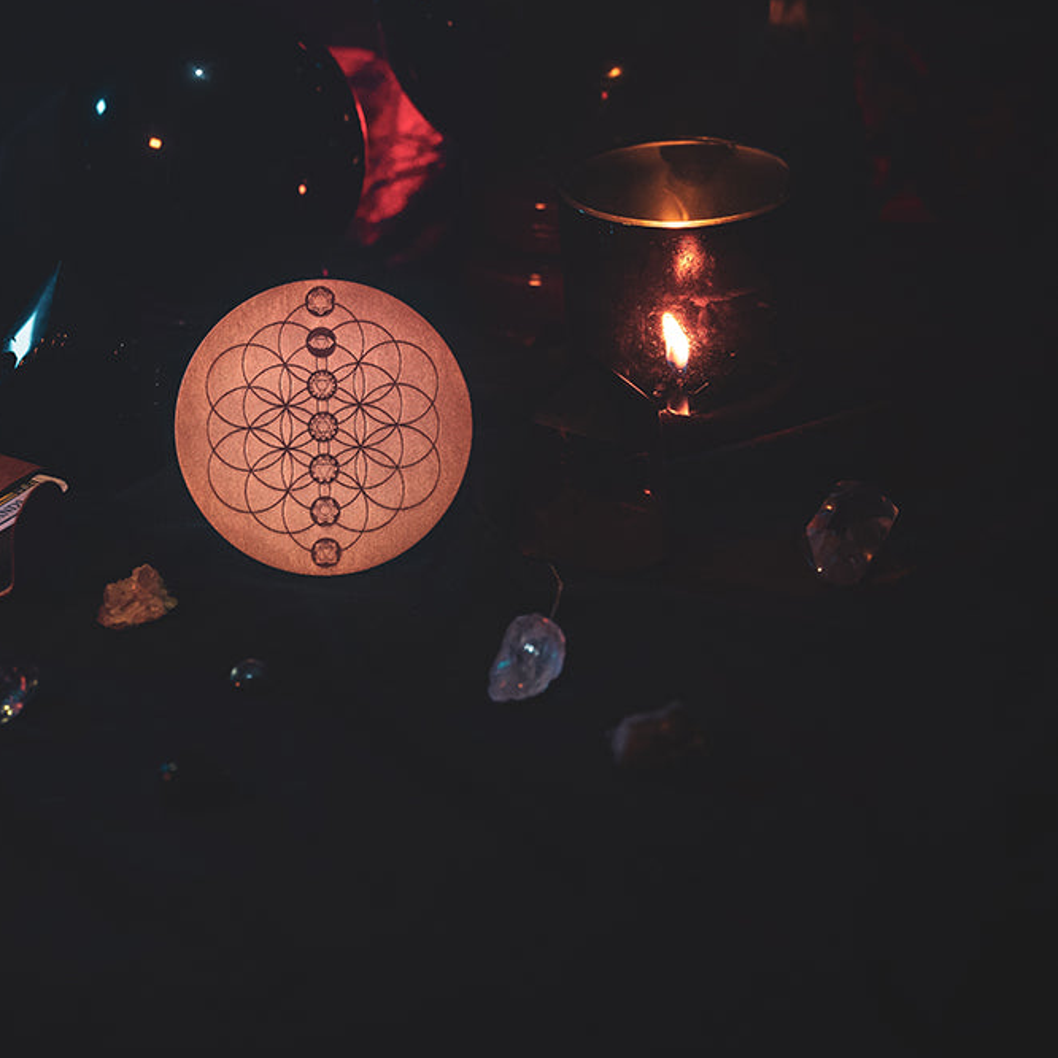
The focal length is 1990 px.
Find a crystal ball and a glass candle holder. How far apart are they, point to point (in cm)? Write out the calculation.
Crystal ball: pixel (178, 162), depth: about 72.4 cm
Glass candle holder: pixel (677, 269), depth: about 67.3 cm
Difference across the image: about 17.8 cm
Depth difference = 72.4 - 67.3 = 5.1 cm
Distance = sqrt(difference across the image^2 + depth difference^2) = sqrt(17.8^2 + 5.1^2) = 18.5 cm
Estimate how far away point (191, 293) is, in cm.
76.5
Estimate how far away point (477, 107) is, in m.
0.75
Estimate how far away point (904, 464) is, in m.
0.70
